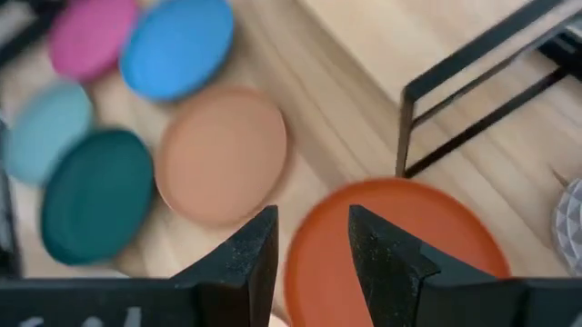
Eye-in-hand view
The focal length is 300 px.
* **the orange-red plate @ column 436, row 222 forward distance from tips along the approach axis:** 5.9 in.
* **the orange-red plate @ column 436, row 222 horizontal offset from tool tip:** 5.2 in to the right.
